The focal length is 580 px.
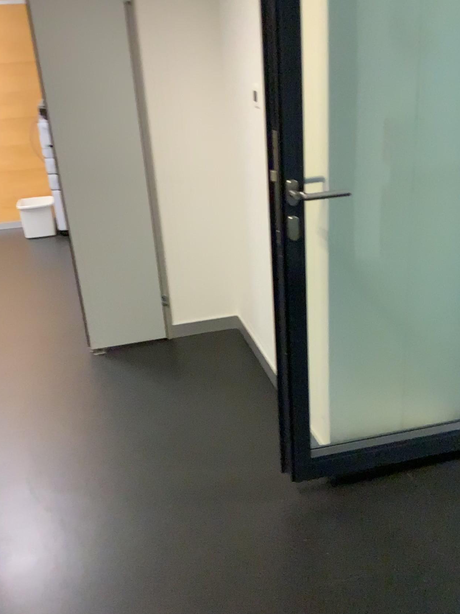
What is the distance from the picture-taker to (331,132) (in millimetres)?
1680

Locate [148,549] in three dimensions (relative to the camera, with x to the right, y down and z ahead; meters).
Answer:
(-0.25, 0.75, 1.83)

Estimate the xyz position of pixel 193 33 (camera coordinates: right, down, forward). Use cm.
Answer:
(-18, -132, 280)

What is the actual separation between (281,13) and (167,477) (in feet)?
5.15

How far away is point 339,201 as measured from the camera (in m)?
1.76

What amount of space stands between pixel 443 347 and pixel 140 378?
1471mm

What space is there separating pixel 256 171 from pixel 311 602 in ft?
5.46

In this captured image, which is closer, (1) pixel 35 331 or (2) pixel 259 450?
(2) pixel 259 450

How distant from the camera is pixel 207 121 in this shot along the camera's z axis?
2953 mm

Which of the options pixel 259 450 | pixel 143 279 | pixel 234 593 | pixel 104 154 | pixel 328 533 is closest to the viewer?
pixel 234 593

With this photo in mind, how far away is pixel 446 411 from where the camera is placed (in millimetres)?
2164

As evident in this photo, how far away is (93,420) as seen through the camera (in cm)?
256

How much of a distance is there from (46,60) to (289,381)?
191 centimetres

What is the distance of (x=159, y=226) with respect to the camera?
3.10 meters

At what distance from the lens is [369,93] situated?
1.67 meters

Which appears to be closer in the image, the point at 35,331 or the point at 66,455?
the point at 66,455

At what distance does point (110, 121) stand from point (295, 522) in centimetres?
203

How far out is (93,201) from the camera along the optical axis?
2963 millimetres

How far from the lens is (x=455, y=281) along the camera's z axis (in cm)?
196

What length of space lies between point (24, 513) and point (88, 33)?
81.9 inches

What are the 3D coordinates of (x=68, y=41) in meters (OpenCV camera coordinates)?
(-0.74, -1.22, 2.68)

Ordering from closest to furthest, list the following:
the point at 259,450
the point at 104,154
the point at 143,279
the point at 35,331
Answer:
the point at 259,450 < the point at 104,154 < the point at 143,279 < the point at 35,331

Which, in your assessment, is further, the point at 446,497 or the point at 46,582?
the point at 446,497
